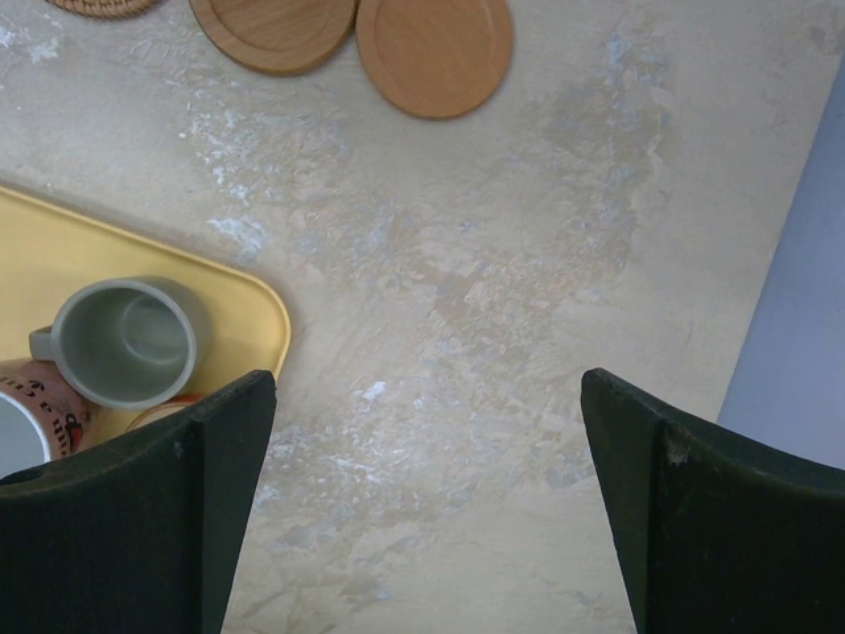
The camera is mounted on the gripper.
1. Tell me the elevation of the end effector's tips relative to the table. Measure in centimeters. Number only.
17.9
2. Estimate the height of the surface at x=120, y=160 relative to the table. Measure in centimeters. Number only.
0.0
